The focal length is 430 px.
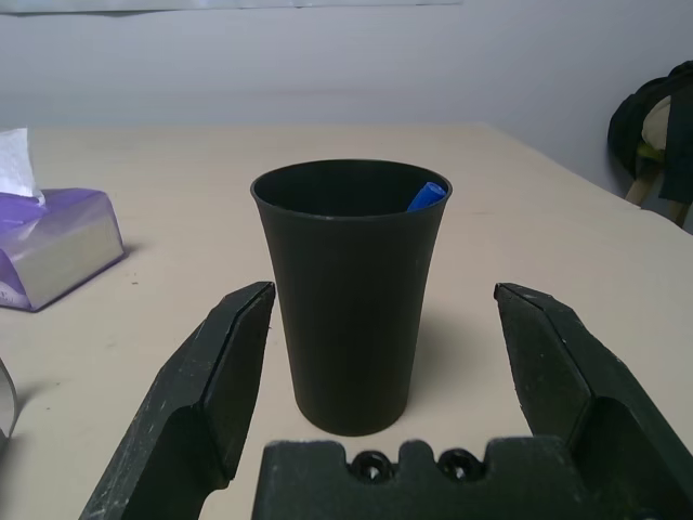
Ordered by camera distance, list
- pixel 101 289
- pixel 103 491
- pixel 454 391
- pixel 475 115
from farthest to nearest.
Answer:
1. pixel 475 115
2. pixel 101 289
3. pixel 454 391
4. pixel 103 491

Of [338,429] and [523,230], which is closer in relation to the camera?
[338,429]

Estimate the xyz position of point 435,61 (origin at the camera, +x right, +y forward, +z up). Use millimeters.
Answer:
(284, 1263, 587)

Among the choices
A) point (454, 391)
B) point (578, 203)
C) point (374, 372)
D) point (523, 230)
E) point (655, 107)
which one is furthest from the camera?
point (655, 107)

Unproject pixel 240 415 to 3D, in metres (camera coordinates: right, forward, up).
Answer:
(-0.022, 0.094, -0.034)

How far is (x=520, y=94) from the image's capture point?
131.7 centimetres

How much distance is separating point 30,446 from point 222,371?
0.18 metres

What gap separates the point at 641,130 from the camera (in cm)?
117.9

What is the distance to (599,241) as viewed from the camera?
15.97 inches

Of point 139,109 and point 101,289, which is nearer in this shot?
point 101,289

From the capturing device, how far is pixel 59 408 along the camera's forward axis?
223 millimetres

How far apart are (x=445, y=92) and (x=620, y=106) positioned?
1.786 feet

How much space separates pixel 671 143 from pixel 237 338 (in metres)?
1.33

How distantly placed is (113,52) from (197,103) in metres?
0.27

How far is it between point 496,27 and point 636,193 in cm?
69.0

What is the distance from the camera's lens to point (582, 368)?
0.269 ft

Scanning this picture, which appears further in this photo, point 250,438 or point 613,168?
point 613,168

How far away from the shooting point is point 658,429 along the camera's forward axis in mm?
69

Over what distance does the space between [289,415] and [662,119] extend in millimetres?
1321

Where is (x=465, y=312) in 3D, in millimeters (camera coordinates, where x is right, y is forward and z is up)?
(88, 300, -37)

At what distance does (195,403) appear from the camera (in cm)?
7.5

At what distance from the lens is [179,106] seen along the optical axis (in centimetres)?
130.7

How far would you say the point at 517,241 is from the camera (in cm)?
40.8
